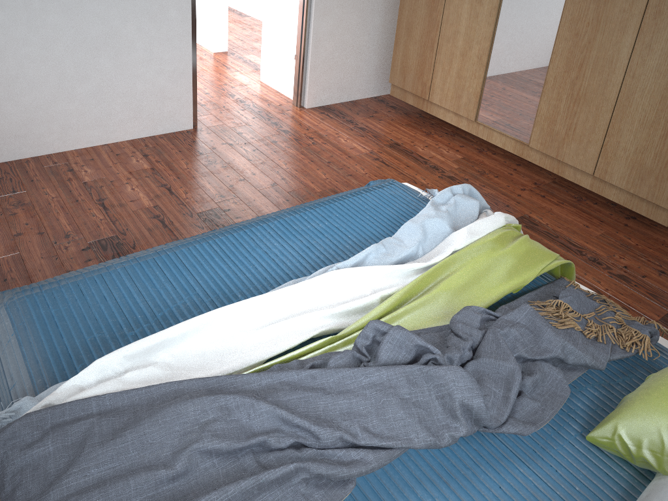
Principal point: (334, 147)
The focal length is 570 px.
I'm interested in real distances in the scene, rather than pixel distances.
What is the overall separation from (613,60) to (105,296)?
2706mm

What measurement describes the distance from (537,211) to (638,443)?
6.37 ft

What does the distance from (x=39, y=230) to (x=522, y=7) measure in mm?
2911

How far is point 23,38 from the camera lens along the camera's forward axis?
3060mm

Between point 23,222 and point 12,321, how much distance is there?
111 centimetres

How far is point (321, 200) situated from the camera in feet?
8.57

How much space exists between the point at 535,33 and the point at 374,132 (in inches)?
51.0

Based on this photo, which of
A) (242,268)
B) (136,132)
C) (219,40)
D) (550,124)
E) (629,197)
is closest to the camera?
(242,268)

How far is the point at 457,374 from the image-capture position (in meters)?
1.40

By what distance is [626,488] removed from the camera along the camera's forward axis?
142cm

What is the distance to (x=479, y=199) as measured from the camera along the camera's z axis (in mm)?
2634

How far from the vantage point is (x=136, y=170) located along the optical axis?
3290 mm

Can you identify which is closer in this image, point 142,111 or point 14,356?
point 14,356

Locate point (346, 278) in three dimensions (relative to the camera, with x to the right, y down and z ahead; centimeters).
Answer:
(4, 45, 195)

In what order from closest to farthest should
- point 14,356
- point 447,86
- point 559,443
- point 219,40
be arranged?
point 559,443 < point 14,356 < point 447,86 < point 219,40

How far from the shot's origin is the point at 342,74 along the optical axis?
452cm

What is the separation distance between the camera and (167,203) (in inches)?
118

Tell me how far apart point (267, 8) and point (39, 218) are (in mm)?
2548

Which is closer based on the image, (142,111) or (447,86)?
(142,111)

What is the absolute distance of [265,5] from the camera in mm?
4654

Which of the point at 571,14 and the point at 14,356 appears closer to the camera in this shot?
the point at 14,356

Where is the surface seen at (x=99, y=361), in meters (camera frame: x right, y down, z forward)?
(-0.61, 0.56, 1.48)

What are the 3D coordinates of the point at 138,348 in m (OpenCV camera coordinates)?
(-0.53, 0.54, 1.54)
